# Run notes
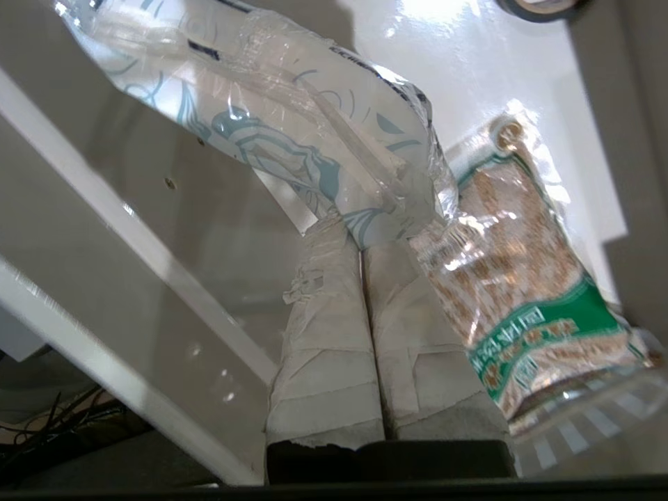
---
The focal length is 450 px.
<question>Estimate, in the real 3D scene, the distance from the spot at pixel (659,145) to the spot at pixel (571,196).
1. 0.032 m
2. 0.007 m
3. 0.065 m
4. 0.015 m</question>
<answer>3</answer>
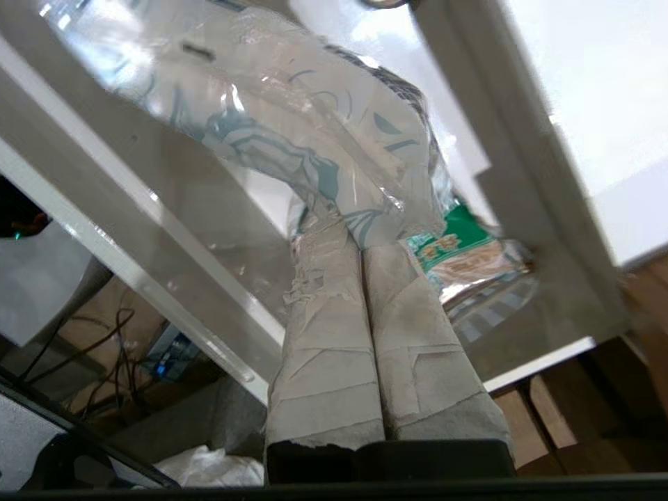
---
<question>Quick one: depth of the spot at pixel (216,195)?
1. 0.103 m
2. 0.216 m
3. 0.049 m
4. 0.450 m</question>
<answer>4</answer>
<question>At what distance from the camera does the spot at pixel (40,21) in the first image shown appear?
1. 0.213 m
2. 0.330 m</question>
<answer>1</answer>
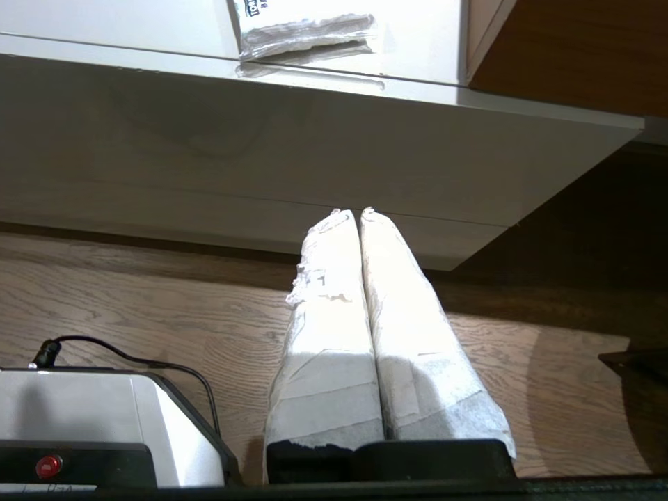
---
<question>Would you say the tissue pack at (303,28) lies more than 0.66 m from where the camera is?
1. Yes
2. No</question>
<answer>2</answer>
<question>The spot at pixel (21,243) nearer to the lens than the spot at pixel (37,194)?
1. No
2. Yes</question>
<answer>1</answer>
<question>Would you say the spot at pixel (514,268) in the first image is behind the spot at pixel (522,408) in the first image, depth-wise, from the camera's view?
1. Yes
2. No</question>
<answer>2</answer>
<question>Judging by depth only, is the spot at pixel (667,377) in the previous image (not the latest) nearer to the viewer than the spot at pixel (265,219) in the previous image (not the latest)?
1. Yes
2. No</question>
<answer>1</answer>
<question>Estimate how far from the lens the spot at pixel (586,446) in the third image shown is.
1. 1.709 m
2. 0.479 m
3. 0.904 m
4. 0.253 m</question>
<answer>3</answer>
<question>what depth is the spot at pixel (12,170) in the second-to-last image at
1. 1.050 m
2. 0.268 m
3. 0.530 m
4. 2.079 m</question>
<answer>2</answer>
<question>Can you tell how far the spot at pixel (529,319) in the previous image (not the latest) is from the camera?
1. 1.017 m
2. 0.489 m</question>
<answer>2</answer>
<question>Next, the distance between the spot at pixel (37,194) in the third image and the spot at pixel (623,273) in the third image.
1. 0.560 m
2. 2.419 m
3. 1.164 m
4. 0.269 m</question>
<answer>3</answer>
